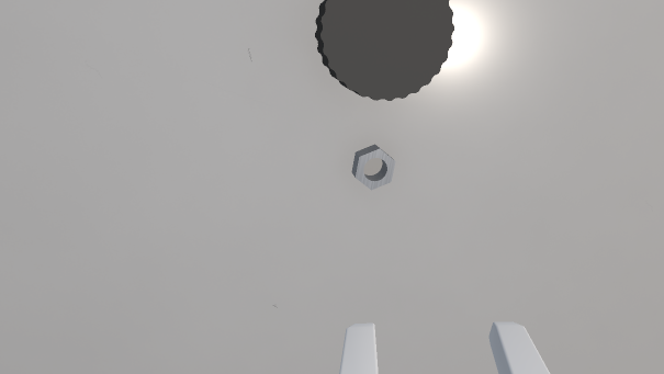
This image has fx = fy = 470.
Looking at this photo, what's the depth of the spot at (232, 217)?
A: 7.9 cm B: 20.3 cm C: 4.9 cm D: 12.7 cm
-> B: 20.3 cm
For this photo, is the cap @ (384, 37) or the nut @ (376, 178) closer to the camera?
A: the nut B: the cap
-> B: the cap
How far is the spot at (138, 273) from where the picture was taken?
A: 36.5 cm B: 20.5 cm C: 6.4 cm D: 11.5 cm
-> B: 20.5 cm
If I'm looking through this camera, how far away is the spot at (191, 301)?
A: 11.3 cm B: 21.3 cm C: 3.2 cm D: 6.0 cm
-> B: 21.3 cm
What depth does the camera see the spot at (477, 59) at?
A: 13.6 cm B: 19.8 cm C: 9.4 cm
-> B: 19.8 cm
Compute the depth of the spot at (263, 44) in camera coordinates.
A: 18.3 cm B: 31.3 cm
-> A: 18.3 cm
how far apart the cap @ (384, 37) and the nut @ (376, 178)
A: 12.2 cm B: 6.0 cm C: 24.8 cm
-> B: 6.0 cm
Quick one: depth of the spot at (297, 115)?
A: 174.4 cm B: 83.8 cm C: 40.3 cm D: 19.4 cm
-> D: 19.4 cm
